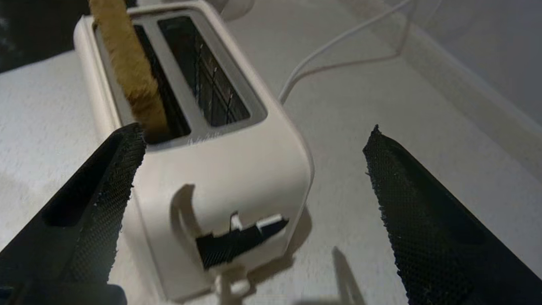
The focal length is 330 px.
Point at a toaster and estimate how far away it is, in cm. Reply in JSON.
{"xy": [223, 181], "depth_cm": 18.5}
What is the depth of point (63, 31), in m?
0.52
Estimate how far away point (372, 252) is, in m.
0.34
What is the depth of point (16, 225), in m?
0.33
